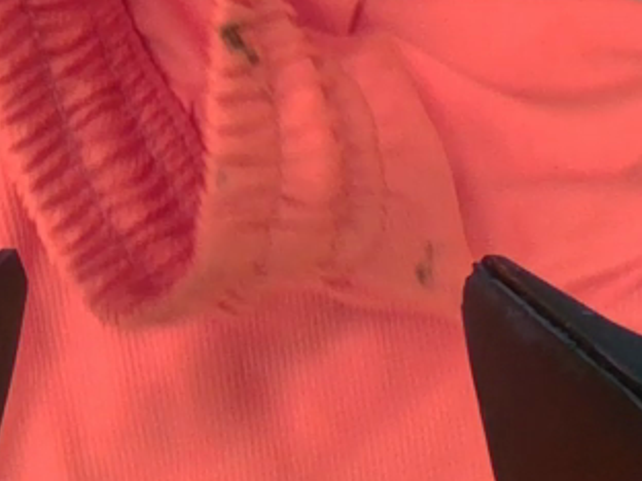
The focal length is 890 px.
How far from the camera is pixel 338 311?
226 mm

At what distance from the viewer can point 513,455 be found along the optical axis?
12.7 centimetres

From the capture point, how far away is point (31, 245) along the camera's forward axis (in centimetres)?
20.2

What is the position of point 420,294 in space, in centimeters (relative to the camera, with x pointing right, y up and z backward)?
(2.1, -1.2, -20.0)

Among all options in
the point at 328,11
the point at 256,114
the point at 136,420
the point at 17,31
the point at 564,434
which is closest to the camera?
the point at 564,434

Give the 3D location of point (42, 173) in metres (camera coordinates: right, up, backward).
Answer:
(-0.057, 0.014, -0.176)

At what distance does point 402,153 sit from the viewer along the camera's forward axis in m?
0.191

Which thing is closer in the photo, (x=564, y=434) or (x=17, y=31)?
(x=564, y=434)

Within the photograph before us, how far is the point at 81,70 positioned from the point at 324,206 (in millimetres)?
62

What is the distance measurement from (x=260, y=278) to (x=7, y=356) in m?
0.054

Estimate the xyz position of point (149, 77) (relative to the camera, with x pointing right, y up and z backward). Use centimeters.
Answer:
(-4.0, 3.8, -20.1)

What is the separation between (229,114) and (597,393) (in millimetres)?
76

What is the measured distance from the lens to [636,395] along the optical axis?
0.090 meters

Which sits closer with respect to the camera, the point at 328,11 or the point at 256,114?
the point at 256,114

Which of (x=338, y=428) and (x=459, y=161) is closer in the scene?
(x=459, y=161)

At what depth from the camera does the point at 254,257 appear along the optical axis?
170 millimetres

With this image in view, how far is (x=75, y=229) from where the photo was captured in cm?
18.0

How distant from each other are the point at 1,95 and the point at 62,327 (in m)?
0.064

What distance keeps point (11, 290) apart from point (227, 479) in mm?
99

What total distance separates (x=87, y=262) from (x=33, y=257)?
0.030 metres

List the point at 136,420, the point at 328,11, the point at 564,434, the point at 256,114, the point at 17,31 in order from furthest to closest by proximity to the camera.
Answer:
the point at 136,420
the point at 328,11
the point at 17,31
the point at 256,114
the point at 564,434

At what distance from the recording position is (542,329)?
11.4 centimetres

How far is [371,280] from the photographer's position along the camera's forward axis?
0.194 metres
